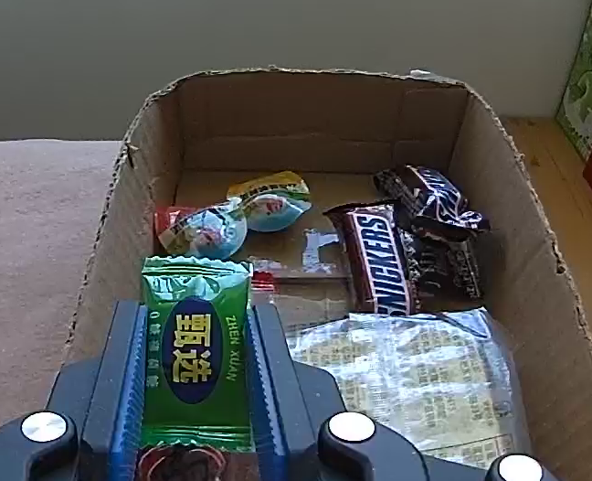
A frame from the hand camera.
Question: How far off is the surface at (477, 441) from whoever took this picture? Roughly is fine.
Answer: 17 centimetres.

Question: How far off is the surface at (67, 95) from whoever took this picture? Roughly is fine.
Answer: 73 centimetres.

Question: How far off is the green packet at (192, 361) from whoever took this picture? Roughly is fine.
Answer: 12 centimetres.

Question: How far off is the surface at (406, 90) from whoever took this picture? Roughly is fine.
Answer: 28 centimetres.

